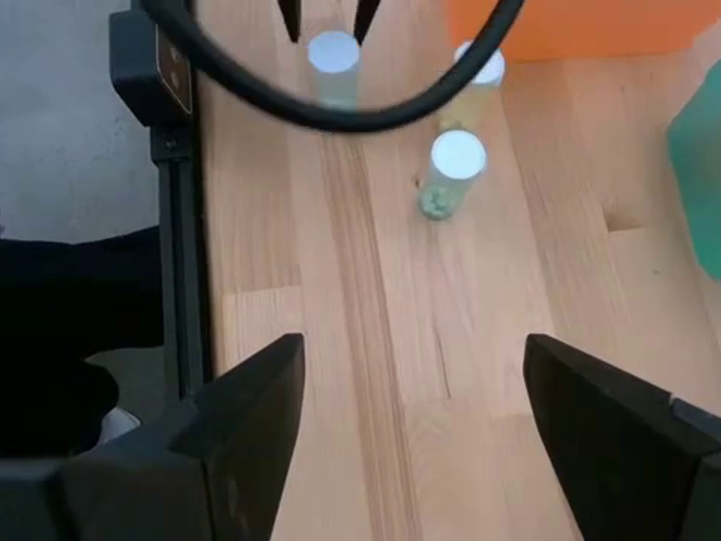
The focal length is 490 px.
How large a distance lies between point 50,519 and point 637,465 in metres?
0.071

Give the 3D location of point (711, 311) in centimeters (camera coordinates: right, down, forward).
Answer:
(21.1, 2.5, 28.1)

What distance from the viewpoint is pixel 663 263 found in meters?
0.288

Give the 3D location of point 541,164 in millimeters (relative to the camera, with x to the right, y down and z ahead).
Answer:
(116, -68, 305)

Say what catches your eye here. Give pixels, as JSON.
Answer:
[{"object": "black cable", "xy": [335, 113]}]

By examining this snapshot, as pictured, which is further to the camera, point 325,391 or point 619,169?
point 619,169

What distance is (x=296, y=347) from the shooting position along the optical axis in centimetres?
9.4

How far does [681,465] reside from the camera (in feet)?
0.196

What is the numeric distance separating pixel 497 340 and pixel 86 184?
3.731ft

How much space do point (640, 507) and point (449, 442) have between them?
0.671 ft

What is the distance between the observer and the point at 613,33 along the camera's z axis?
0.979ft

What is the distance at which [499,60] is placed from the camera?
9.95 inches

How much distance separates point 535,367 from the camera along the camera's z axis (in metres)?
0.100

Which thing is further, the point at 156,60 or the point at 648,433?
the point at 156,60

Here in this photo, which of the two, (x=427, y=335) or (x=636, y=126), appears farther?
(x=636, y=126)

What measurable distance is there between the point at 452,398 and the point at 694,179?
0.648ft

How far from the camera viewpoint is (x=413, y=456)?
261mm

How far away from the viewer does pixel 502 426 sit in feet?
0.869
